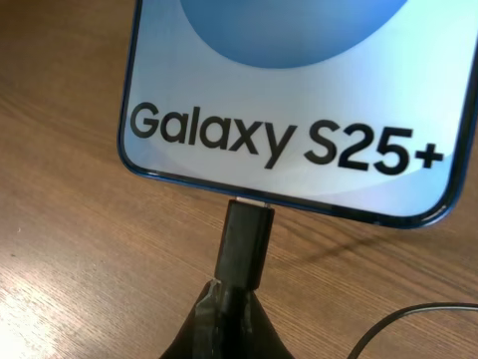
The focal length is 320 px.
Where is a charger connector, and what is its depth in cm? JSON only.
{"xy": [246, 239], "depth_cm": 8.2}
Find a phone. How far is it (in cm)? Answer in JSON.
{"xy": [296, 90], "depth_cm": 6.7}
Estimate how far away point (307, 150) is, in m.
0.066
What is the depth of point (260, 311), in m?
0.073
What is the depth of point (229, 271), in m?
0.083
